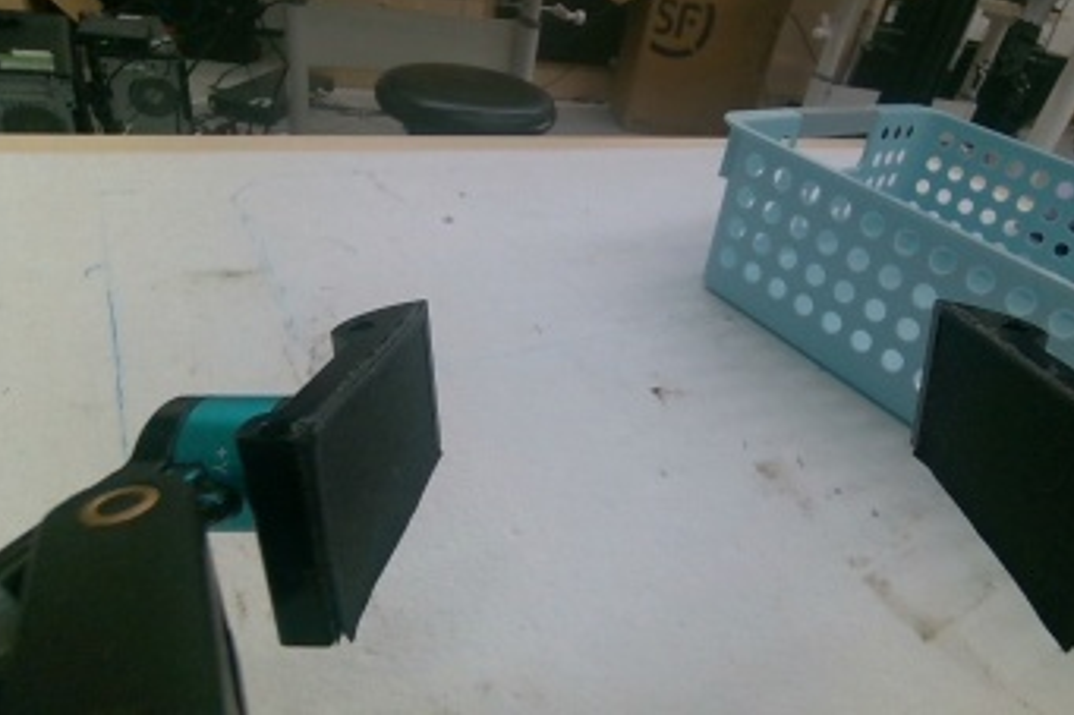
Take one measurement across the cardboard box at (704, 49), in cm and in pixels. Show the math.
Physical span ≈ 54.5 cm
Opposite edges: (629, 31), (767, 64)
Span in pixels = √((767 - 629)² + (64 - 31)²) = 142 px
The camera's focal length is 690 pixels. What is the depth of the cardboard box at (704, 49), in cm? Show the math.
Distance = focal length × physical span / span in pixels = 690 × 54.5 / 142 = 264.8 cm
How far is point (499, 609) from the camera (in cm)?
17.7
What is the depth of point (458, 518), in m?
0.20
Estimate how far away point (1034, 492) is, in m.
0.08
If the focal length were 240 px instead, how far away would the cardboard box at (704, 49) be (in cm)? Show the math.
Distance = focal length × physical span / span in pixels = 240 × 54.5 / 142 = 92.1 cm
